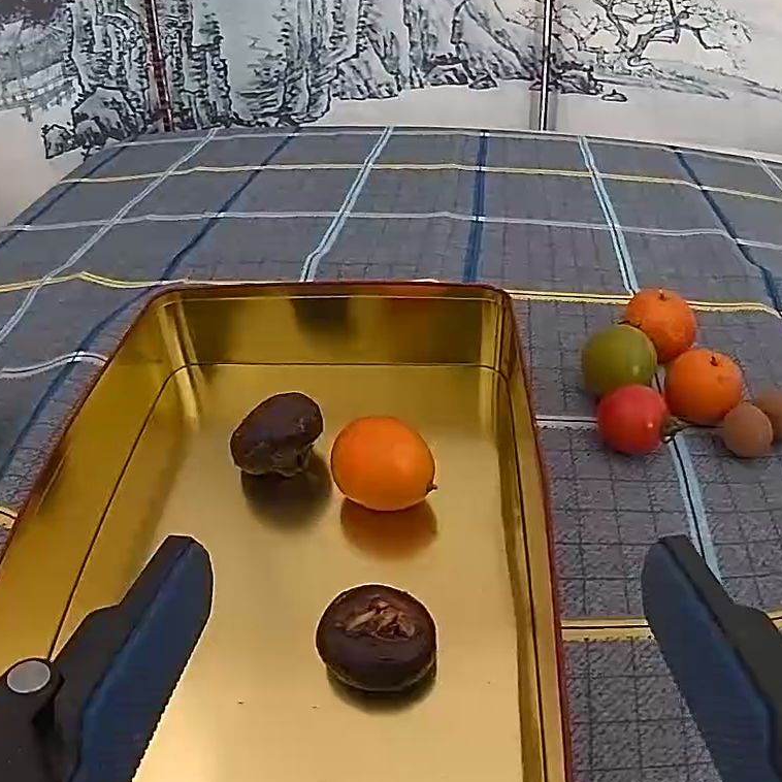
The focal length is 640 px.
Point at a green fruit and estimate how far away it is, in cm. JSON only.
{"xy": [618, 355], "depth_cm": 28.6}
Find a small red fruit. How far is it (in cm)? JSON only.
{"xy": [629, 415], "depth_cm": 26.4}
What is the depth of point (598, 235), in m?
0.450
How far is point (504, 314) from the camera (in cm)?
29.1
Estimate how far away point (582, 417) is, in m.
0.298
